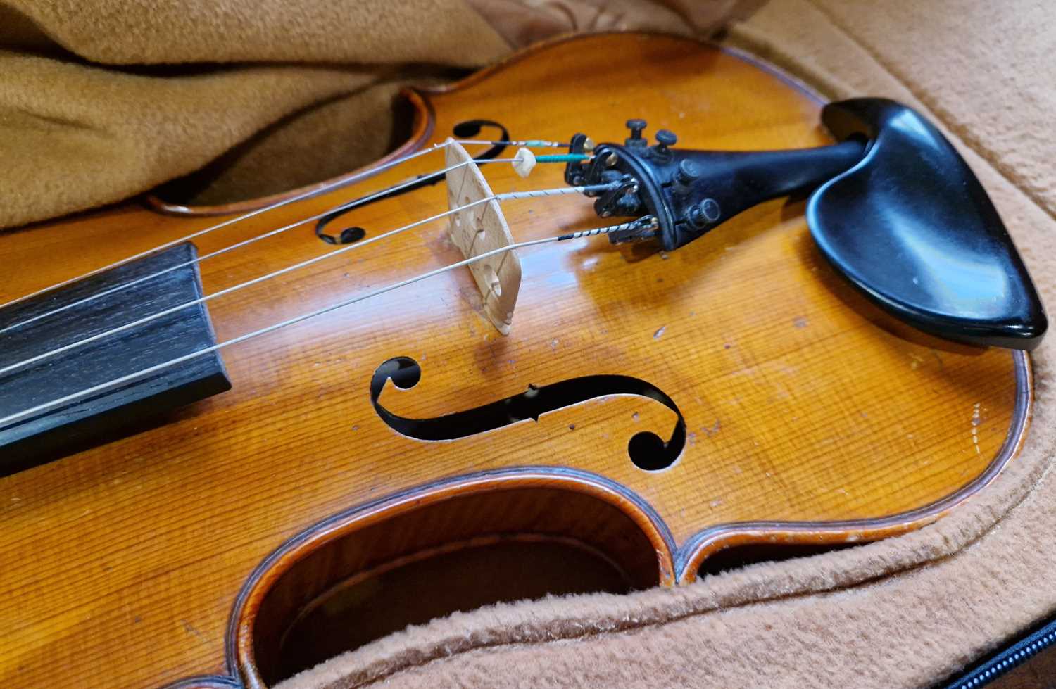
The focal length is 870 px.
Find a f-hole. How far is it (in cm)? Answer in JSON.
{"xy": [531, 409], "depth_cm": 17.5}
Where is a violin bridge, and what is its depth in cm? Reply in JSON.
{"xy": [483, 238], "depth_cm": 17.4}
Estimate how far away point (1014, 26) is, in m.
0.26
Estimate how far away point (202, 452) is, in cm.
16.2
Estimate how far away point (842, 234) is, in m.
0.20
